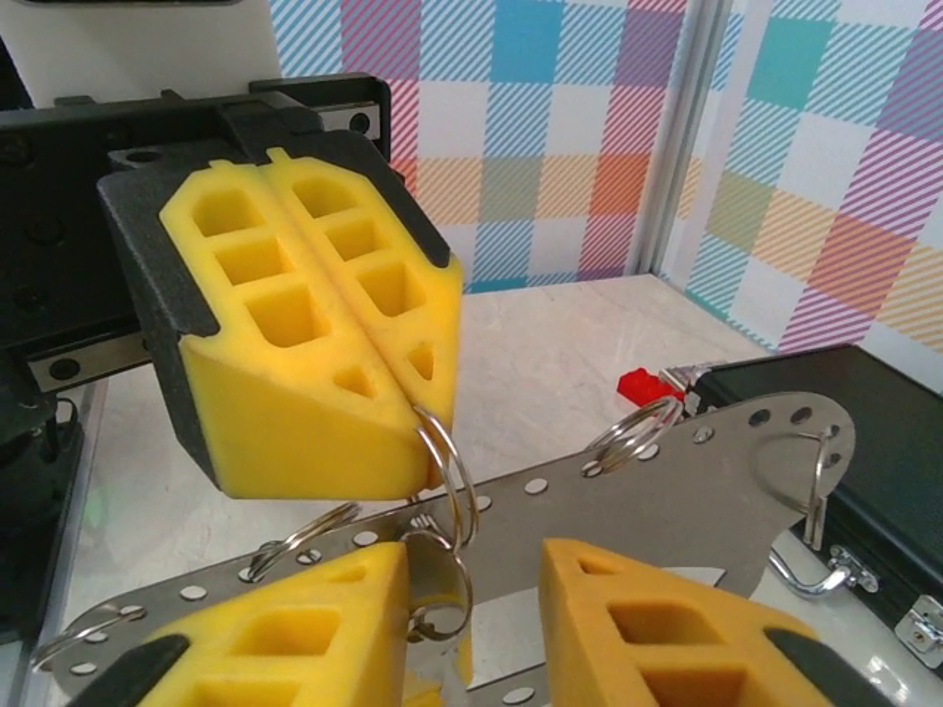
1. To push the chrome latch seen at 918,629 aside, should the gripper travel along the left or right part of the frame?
right
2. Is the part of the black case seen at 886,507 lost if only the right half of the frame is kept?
no
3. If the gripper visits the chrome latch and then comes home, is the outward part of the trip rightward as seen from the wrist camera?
yes
